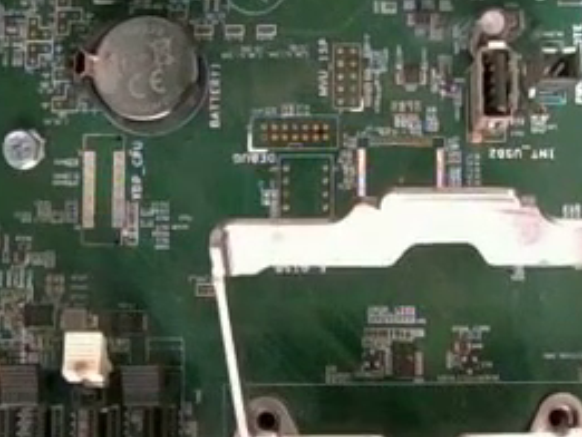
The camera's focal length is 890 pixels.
Camera-to-motherboard at (317, 88) range? A rough figure will do.
Answer: The camera is 7 inches from the motherboard at (317, 88).
depth from camera for the spot at (545, 150)
A rough figure will do.
Answer: Roughly 7 inches.
Where along the depth axis is the cpu cover at (440, 224), counting from the camera? A rough figure will do.
Answer: 4 inches, roughly.
I need the actual distance from the cpu cover at (440, 224) to the motherboard at (317, 88), not the on-screen one. A rough figure will do.
Answer: Somewhere around 3 inches.
